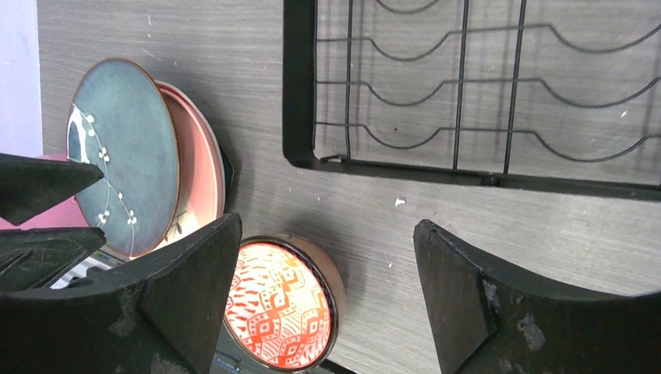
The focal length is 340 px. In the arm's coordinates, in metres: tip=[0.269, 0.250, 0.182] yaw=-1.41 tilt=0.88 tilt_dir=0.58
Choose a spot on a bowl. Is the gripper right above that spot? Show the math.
Bowl: pixel (288, 299)
Going straight down, the gripper lands at: (413, 189)
Gap right in the picture ≈ -0.101 m
Gap up in the picture ≈ -0.101 m
Picture right, in the arm's axes = (cos(yaw), sin(yaw)) = (cos(-1.41), sin(-1.41)) = (0.160, -0.987)
Picture up, in the arm's axes = (-sin(yaw), cos(yaw)) = (0.987, 0.160)
Move = gap right × picture right + gap up × picture up = -0.101 × (0.160, -0.987) + (-0.101) × (0.987, 0.160) = (-0.116, 0.084) m
Target = tip + move = (0.269, 0.250) + (-0.116, 0.084) = (0.153, 0.334) m
Length of the move = √((-0.116)² + 0.084²) = 0.143 m
Lined up (within 0.02 m)? 0.143 ≥ 0.02, so no
